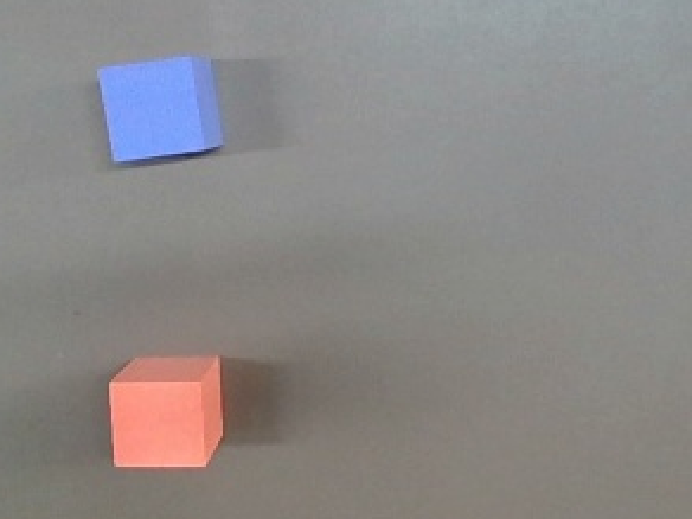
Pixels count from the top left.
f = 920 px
**Question:** To place the orange block @ (x=167, y=399) at the blue block @ (x=162, y=103), would a person move it down or up in the picture? Return JSON.
**Answer:** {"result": "up"}

**Question:** I'm curious, is the orange block @ (x=167, y=399) narrower than 0.17m? Return JSON.
**Answer:** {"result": true}

**Question:** To place the blue block @ (x=162, y=103) at the horizontal centre of the image, should we move it left or right? Return JSON.
**Answer:** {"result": "right"}

